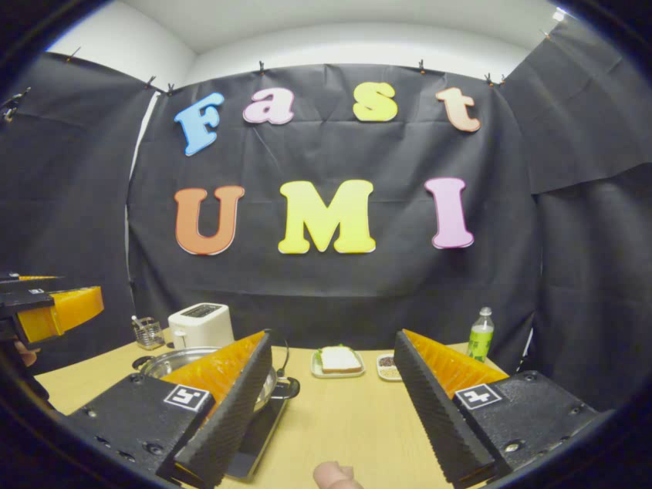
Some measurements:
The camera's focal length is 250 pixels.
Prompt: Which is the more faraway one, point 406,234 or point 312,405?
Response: point 406,234

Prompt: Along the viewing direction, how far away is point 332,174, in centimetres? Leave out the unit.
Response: 92.8

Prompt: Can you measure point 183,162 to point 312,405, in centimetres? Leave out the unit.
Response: 112.2

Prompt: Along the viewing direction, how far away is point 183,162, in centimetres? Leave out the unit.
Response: 91.6

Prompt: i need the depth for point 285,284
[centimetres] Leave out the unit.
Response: 88.0

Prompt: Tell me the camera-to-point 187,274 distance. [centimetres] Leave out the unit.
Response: 87.6

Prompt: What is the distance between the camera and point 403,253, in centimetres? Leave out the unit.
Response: 86.2

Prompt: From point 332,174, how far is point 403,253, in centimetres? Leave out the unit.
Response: 43.4

